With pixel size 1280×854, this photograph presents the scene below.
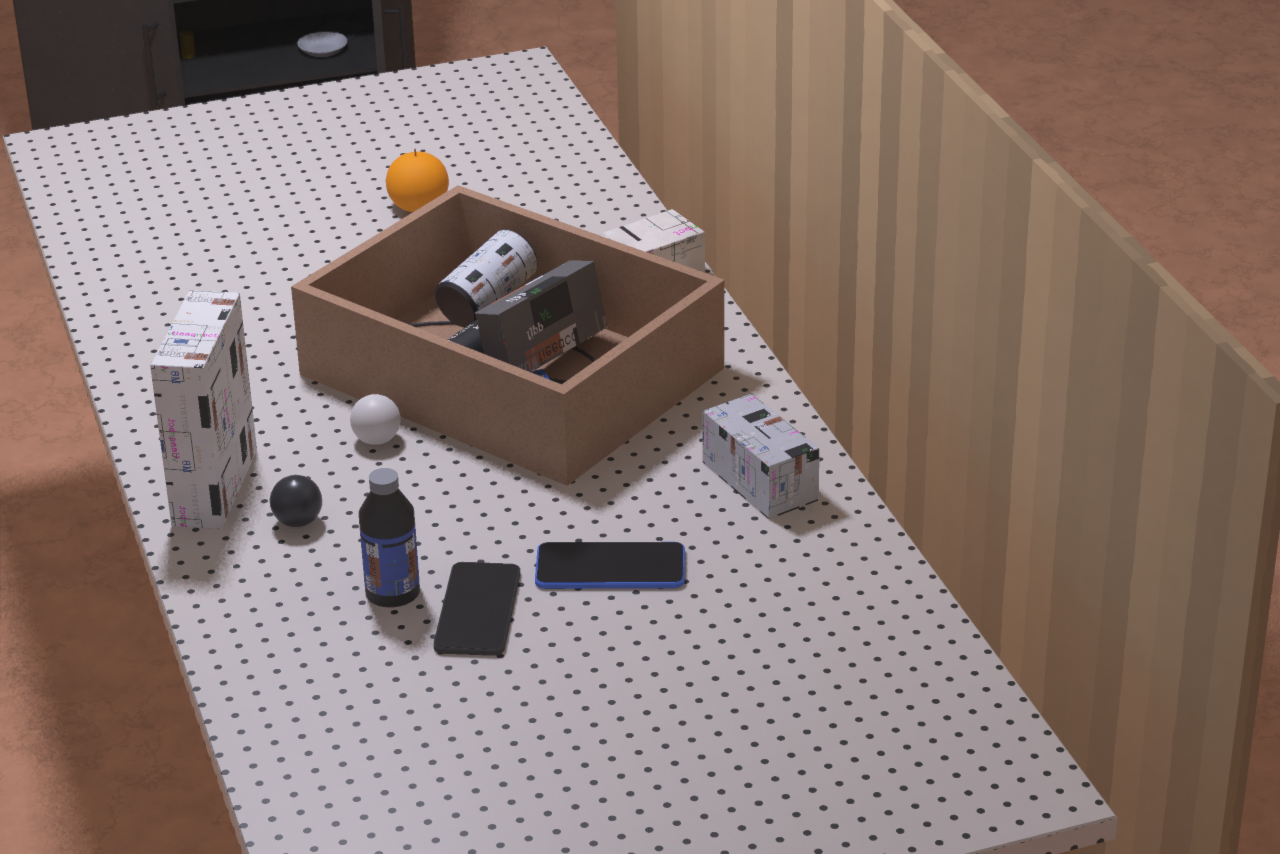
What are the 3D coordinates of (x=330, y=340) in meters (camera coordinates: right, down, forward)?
(-0.357, -0.100, 3.241)

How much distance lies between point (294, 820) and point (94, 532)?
64.93 inches

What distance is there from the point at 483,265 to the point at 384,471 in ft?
1.663

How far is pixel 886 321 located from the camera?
10.700ft

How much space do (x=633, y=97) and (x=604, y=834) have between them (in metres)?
1.676

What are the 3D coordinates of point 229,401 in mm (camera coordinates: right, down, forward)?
(-444, -28, 3043)

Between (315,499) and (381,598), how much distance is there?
6.51 inches

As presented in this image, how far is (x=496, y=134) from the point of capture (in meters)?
3.812

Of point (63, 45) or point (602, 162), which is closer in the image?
point (602, 162)

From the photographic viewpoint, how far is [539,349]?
3.241 metres

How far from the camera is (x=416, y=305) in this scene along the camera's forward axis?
3.427 meters

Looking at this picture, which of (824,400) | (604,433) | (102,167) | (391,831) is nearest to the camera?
(391,831)

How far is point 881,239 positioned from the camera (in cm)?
322.6

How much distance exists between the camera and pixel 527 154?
3.762m

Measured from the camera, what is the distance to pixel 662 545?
2.991m

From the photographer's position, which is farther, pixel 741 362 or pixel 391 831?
pixel 741 362

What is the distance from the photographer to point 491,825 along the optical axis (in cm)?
263.3

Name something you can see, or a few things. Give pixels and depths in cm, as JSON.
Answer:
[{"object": "phone", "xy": [610, 565], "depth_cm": 296.2}]
